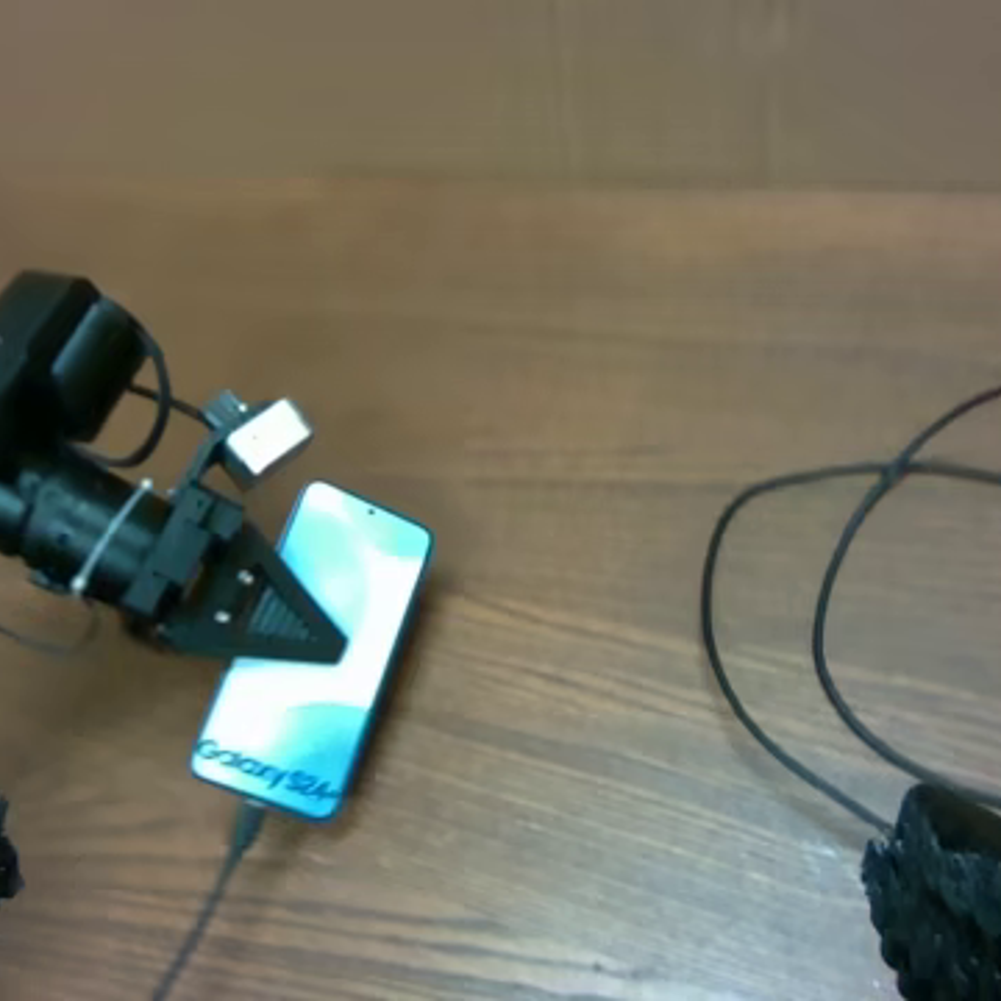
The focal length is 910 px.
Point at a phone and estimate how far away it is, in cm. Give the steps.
Pixel: (293, 710)
Edge pixels: (258, 799), (376, 505)
Apparent span = √((376 - 258)² + (799 - 505)²) = 317 px
Real span ≈ 15.5 cm
Depth = focal length × real span / apparent span = 910 × 15.5 / 317 = 44.5 cm
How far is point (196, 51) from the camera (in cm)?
74.5
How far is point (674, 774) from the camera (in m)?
0.441
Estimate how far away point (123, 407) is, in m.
0.680
